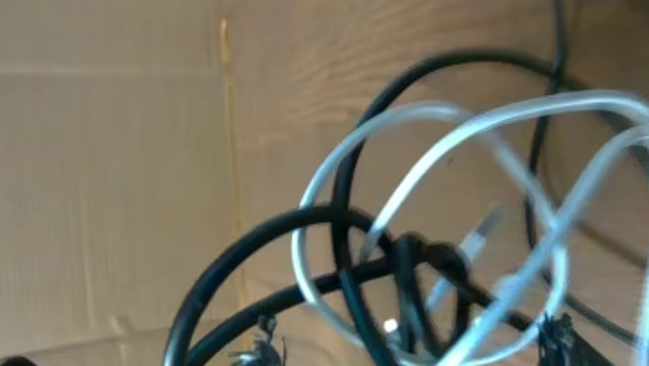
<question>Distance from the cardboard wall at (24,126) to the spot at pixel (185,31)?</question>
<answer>approximately 26.2 centimeters</answer>
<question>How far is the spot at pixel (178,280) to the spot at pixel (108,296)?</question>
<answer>approximately 9.7 centimeters</answer>
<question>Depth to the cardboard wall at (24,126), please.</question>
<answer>approximately 84.2 centimeters</answer>
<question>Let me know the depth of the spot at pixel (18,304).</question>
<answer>approximately 83.5 centimeters</answer>
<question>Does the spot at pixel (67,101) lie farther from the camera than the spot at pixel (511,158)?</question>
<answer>yes</answer>
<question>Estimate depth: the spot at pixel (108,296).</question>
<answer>approximately 87.7 centimeters</answer>
